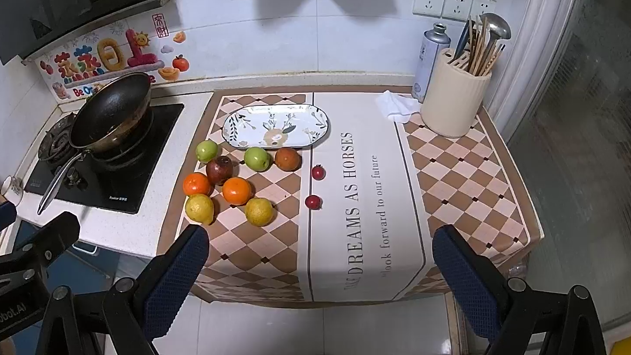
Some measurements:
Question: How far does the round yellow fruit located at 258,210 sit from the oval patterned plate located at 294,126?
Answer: 10.8 inches

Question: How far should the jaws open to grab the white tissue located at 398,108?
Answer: 4.4 inches

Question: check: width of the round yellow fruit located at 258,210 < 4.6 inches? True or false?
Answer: true

